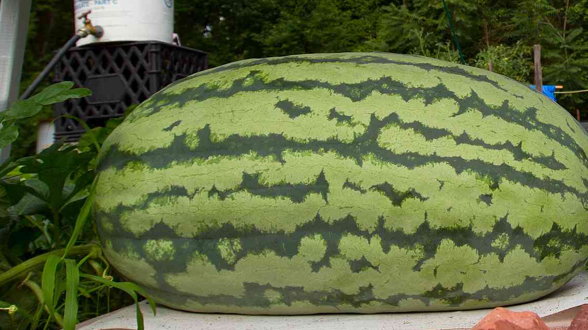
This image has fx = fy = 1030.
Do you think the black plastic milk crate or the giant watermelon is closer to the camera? The nearer to the camera, of the black plastic milk crate and the giant watermelon, is the giant watermelon.
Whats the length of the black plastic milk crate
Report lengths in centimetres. Judging from the image, the black plastic milk crate is about 34 cm long.
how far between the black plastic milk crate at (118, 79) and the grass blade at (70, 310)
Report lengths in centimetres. Straight-line distance, the black plastic milk crate at (118, 79) to the grass blade at (70, 310): 102 cm.
